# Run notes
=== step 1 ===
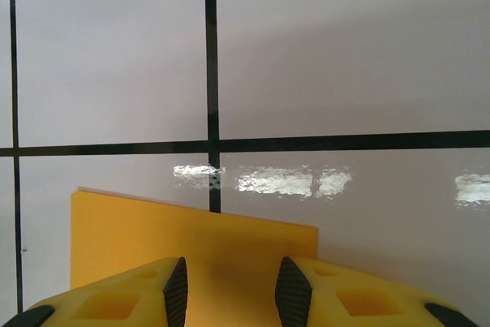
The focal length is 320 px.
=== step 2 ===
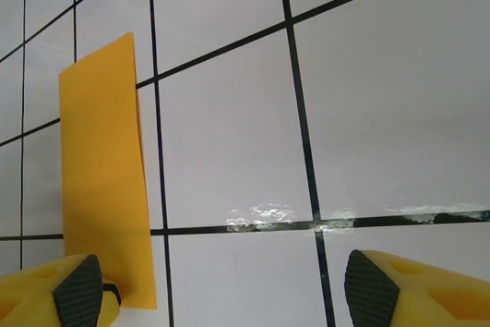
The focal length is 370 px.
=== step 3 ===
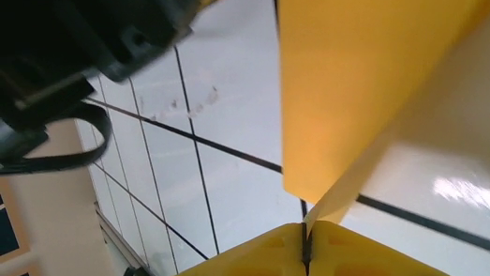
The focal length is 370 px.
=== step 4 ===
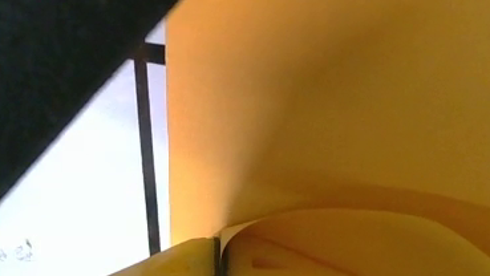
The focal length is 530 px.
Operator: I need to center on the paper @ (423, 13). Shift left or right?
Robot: I'd say right.
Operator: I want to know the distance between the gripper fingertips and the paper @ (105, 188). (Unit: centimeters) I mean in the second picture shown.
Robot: I estimate 19 centimetres.
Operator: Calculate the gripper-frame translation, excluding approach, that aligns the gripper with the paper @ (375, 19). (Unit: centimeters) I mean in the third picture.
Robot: Move 2 centimetres right and 5 centimetres up.
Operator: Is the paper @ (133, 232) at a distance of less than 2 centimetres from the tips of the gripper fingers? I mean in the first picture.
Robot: Nope
